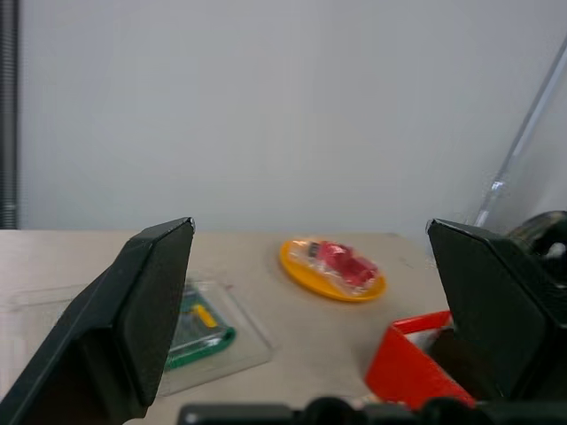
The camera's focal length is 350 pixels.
**How far is the yellow plate located at (310, 278) from where the picture was taken?
Options: 21.4 inches | 11.9 inches**
21.4 inches

**Is the shoebox located at (412, 367) less than 30 inches from the camera?
Options: Yes | No**
Yes

**Taking depth into account, what's the distance between the shoebox located at (412, 367) and the yellow plate located at (310, 278)?
Options: 9.0 inches | 6.0 inches | 13.7 inches**
9.0 inches

**For this image, is the camera closer to the spot at (281, 267) or not, when compared with the spot at (532, 281)?
Options: Yes | No**
No

**What's the depth of the spot at (480, 231) in this frame?
Options: 5.1 inches | 3.4 inches**
3.4 inches

**What's the camera's distance to the spot at (493, 291)?
Options: 1.7 inches | 2.9 inches**
2.9 inches

**How much distance lies between the spot at (480, 231) and the spot at (532, 281), point to point?
Options: 0.8 inches | 1.6 inches | 0.4 inches**
0.8 inches

